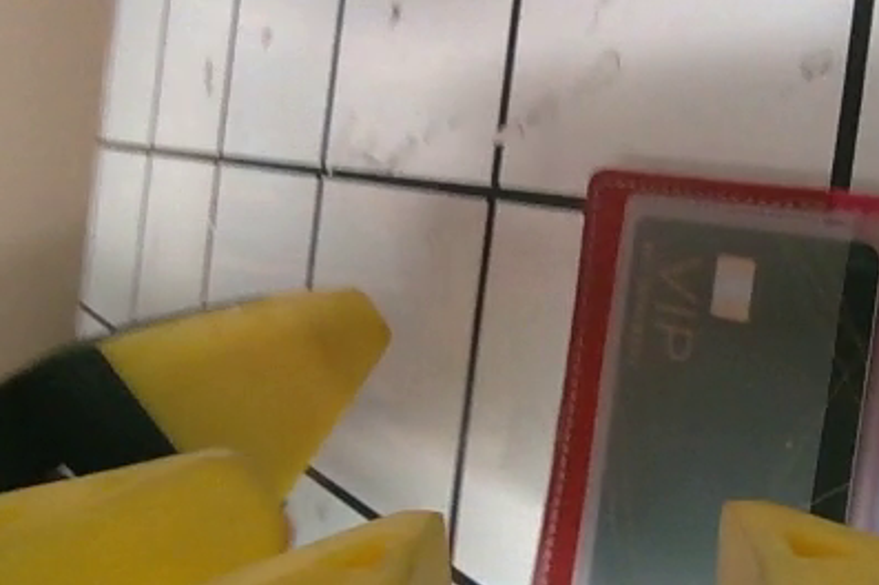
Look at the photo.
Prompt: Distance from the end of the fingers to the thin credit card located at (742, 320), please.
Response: ~75 millimetres

